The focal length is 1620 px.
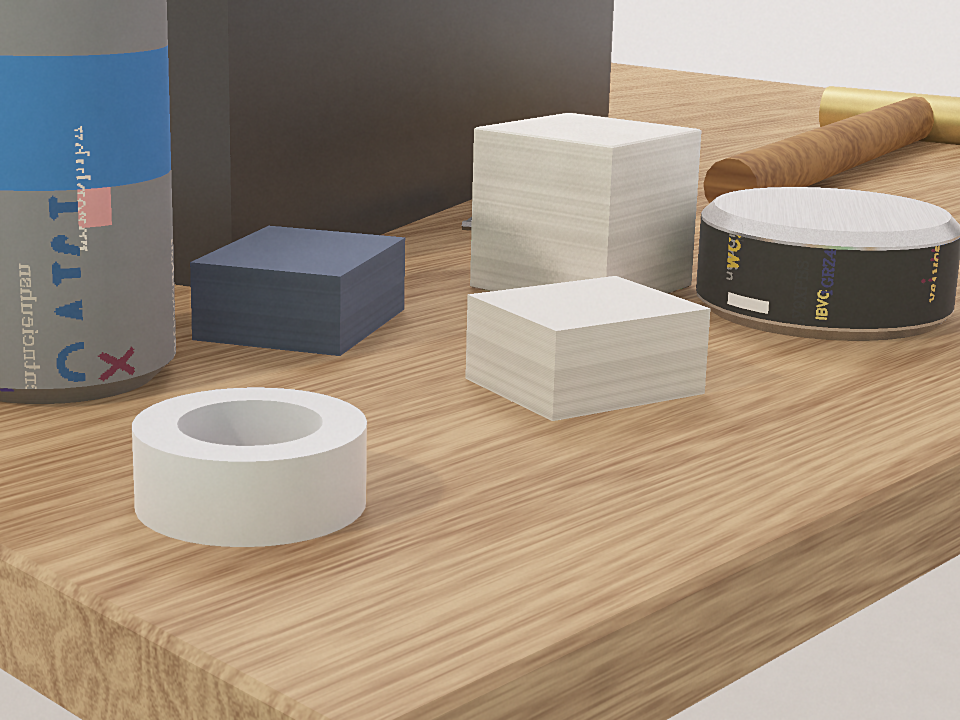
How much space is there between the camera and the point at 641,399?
44.1cm

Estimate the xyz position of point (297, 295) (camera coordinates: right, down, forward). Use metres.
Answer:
(-0.054, -0.019, 0.478)

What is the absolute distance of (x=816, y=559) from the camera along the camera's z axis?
364 mm

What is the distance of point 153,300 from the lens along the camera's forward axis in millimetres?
435

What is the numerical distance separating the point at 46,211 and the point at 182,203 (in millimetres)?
141

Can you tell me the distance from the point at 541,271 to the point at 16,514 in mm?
235

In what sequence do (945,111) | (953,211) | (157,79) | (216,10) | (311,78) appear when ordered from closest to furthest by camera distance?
(157,79) < (216,10) < (311,78) < (953,211) < (945,111)

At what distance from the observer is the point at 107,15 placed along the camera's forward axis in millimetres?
404

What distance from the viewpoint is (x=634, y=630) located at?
31.6 cm

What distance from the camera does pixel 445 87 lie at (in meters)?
0.684

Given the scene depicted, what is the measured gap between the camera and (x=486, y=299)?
1.474 feet

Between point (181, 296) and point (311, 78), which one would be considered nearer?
point (181, 296)

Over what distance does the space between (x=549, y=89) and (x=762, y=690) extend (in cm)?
147.1

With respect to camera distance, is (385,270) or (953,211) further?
(953,211)

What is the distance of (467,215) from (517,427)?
281 millimetres

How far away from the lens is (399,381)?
0.457 meters

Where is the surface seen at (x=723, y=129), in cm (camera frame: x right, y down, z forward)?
(14.4, -13.6, 96.2)

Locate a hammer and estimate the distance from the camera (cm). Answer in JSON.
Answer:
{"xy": [840, 139], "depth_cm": 78.8}
